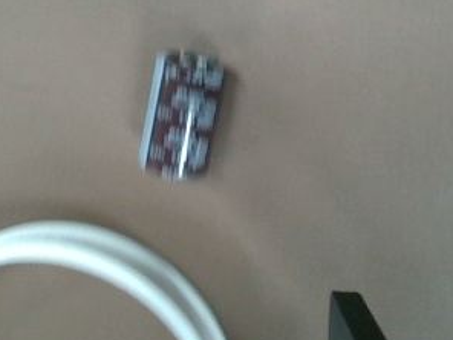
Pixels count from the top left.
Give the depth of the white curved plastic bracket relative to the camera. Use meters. 0.254 metres
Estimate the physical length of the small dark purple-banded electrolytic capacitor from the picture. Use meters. 0.051 metres
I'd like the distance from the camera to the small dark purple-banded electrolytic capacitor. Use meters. 0.234 metres
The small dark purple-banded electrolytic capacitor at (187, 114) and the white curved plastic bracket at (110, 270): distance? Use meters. 0.078 metres
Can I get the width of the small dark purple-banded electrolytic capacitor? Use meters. 0.028 metres
